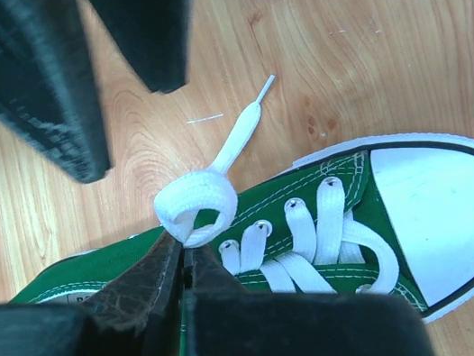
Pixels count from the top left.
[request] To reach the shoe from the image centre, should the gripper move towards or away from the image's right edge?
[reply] Towards.
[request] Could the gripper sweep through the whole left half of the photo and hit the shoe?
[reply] No.
